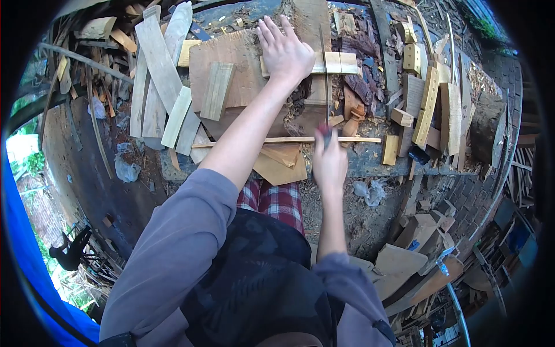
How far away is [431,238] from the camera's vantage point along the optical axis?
1150 millimetres

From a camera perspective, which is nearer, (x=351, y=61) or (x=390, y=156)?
(x=351, y=61)

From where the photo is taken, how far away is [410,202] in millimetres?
1261

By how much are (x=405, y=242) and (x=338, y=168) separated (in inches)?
58.91

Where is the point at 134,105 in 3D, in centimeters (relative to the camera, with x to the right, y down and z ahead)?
(-51.2, -26.2, 44.9)

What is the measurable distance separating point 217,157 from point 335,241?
0.953 feet

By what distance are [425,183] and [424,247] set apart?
661 mm

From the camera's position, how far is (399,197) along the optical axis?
1.384 metres

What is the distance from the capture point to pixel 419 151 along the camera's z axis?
48.9 centimetres

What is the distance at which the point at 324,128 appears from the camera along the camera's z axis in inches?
13.39

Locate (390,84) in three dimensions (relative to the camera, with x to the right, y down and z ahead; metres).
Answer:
(0.380, -0.308, 0.440)

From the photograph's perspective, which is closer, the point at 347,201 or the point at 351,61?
the point at 351,61

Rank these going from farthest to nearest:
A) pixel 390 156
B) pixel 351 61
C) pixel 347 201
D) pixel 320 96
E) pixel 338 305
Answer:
pixel 347 201, pixel 390 156, pixel 320 96, pixel 351 61, pixel 338 305

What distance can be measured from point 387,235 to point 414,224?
21.94 inches

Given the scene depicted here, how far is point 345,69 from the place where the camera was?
0.935ft

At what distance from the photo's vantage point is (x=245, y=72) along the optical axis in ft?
1.065

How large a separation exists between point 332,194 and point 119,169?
73.33 inches

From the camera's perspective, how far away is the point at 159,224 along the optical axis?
0.542 ft

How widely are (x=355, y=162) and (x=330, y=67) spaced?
380 mm

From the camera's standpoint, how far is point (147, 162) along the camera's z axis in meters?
1.206

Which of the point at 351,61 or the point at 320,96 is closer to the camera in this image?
the point at 351,61

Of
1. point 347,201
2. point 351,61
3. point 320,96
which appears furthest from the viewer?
point 347,201

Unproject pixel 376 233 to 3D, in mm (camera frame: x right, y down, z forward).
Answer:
(1070, 595, 1604)
